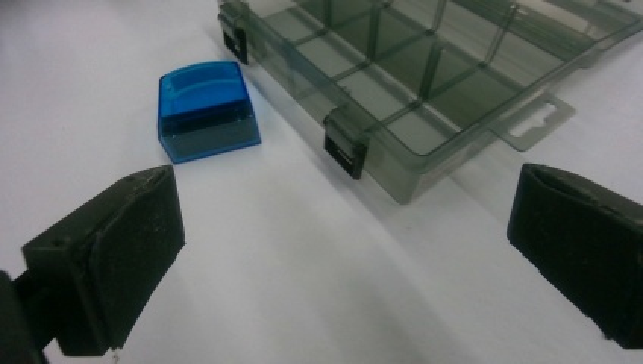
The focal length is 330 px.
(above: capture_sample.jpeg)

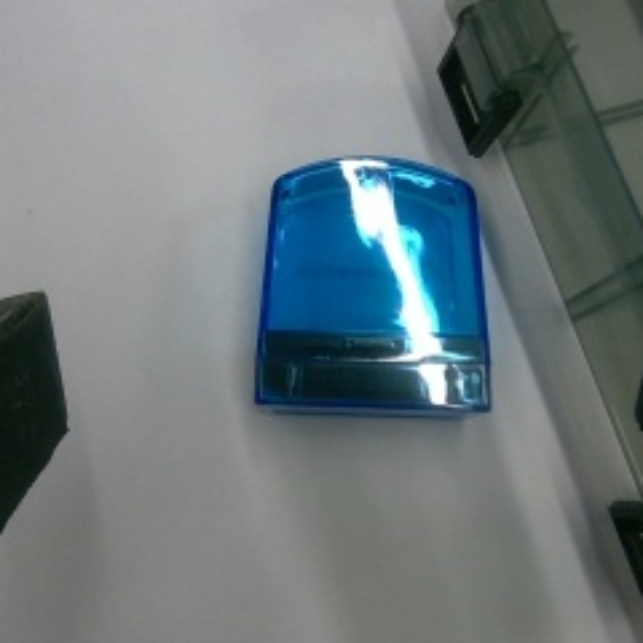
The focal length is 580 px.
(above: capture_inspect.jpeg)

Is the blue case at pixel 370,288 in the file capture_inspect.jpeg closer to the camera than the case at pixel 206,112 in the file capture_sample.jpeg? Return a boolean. true
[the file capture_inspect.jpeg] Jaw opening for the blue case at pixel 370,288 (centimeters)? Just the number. 4.9
